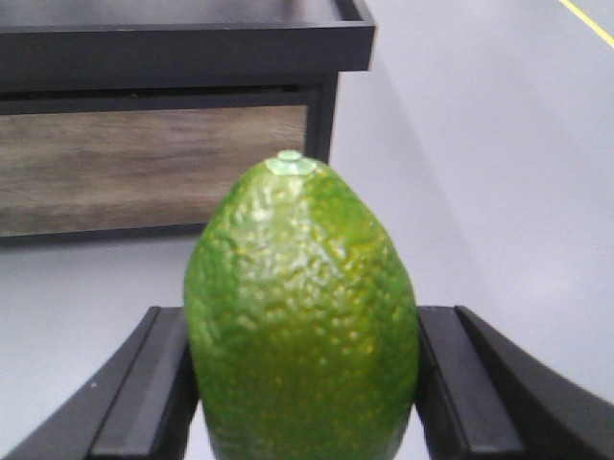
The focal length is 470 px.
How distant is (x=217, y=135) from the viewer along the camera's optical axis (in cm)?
113.2

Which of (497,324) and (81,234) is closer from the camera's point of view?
(497,324)

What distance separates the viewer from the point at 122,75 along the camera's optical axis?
921 mm

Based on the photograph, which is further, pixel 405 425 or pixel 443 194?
pixel 443 194

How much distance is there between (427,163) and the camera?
5.840ft

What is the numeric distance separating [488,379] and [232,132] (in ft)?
3.52

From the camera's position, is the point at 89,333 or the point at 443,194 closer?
the point at 89,333

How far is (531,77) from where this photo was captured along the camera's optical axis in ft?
7.48

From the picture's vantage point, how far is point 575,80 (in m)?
2.27

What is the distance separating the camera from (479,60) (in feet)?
7.78

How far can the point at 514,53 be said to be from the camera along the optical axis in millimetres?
2446

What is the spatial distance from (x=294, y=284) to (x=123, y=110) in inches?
41.81

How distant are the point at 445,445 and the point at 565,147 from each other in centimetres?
208.4

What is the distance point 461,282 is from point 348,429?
1392 millimetres

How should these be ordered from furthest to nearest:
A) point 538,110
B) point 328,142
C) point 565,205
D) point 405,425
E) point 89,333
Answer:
point 538,110 > point 565,205 > point 89,333 > point 328,142 > point 405,425

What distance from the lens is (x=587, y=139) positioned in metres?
1.95

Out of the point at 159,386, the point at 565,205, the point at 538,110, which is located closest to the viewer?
the point at 159,386

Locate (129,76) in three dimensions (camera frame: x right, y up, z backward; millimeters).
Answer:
(-344, 268, -924)

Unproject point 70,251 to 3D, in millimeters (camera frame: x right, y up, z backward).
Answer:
(-712, -113, -1437)

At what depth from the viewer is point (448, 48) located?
2.46m

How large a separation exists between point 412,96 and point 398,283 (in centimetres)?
211.0

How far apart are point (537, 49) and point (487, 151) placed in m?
1.01

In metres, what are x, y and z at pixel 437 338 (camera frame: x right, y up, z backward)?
(0.033, -0.031, -0.120)
